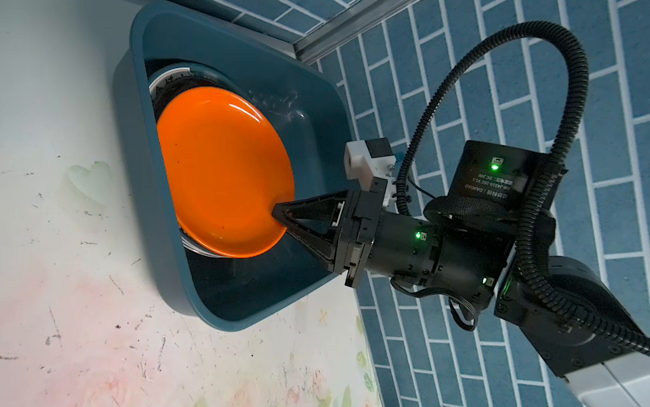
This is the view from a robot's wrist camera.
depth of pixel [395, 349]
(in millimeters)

~645 mm

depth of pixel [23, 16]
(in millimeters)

~213 mm

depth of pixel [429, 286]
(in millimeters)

~273 mm

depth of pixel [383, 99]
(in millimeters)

~569 mm

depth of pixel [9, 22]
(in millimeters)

~205 mm

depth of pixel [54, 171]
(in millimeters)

~209 mm

